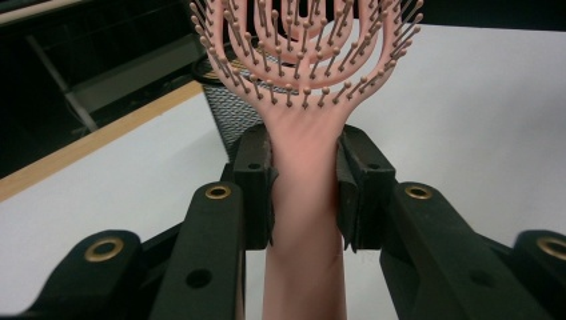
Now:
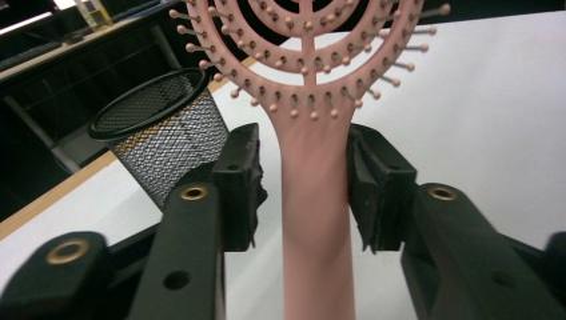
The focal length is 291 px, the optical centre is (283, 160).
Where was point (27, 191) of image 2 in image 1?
[36, 132]
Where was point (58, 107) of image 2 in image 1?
[75, 53]
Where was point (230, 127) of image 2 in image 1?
hidden
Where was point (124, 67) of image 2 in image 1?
[145, 22]
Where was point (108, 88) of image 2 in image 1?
[126, 41]
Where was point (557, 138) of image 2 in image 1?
out of view
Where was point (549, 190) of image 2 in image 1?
out of view
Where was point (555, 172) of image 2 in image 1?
out of view
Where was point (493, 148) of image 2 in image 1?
[532, 145]
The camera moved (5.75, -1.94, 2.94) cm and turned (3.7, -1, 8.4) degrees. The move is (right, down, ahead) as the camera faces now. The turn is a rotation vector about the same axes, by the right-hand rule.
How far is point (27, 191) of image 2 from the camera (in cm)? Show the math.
Match in image 1: (36, 132)
Lens distortion: small
Corrected for the turn = (36, 132) rotated by (-3.7, 1, -8.4) degrees = (45, 186)
Disparity in x = 45 - 27 = 18 px
Pixels from centre = 45 - 283 = -238 px
Depth = (focal length · move right - pixels from centre · move ahead) / disparity = (291 · 5.75 - (-238) · 2.94) / 18 = (1673.25 - (-699.72)) / 18 = 2372.97 / 18 = 131.8 cm
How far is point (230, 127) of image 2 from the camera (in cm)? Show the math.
Match in image 1: hidden, so can't triangulate
Depth by eye ≈ 34.8 cm
